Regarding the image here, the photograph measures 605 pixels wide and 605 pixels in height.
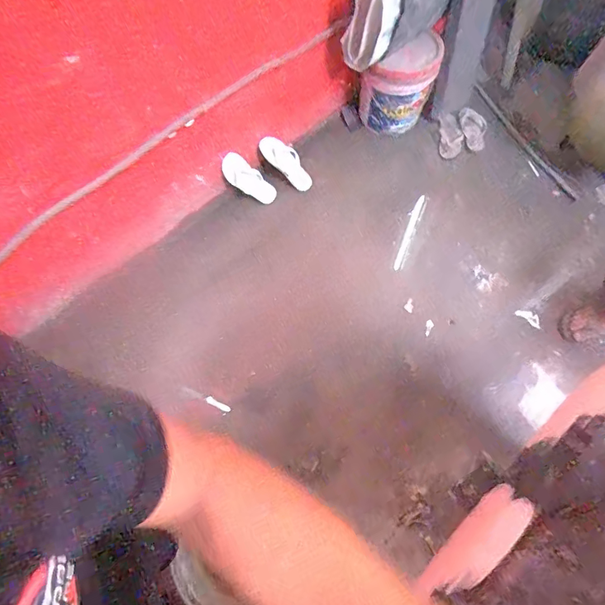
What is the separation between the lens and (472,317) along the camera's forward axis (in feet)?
5.040

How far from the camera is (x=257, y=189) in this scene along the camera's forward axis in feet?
5.367

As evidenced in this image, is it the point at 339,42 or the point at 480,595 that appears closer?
the point at 480,595

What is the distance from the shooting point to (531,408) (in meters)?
1.337

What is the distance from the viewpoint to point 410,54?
5.323 feet

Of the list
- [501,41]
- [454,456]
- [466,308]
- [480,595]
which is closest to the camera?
[480,595]

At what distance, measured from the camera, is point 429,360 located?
4.861 ft

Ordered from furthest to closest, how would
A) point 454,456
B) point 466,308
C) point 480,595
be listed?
point 466,308
point 454,456
point 480,595

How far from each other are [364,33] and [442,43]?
43.5 cm

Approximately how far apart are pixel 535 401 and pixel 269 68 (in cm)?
135.8

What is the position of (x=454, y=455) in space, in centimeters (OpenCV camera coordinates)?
(46.1, 46.2, 134.3)

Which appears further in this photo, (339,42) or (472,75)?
(472,75)

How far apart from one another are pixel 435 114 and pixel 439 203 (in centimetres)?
39.1

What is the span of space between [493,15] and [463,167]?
1.964 ft

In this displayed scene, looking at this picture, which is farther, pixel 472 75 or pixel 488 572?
pixel 472 75

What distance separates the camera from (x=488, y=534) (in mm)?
616

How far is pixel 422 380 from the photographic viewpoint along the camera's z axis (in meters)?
1.445

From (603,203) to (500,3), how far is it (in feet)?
2.904

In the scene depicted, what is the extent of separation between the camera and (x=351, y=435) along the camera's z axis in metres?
1.414

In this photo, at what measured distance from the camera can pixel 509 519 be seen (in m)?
0.607

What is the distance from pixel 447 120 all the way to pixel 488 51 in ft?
1.006

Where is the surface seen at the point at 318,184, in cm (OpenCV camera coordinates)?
(7.1, -54.6, 198.8)

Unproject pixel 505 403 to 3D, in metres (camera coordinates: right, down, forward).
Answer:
(0.637, 0.316, 1.383)
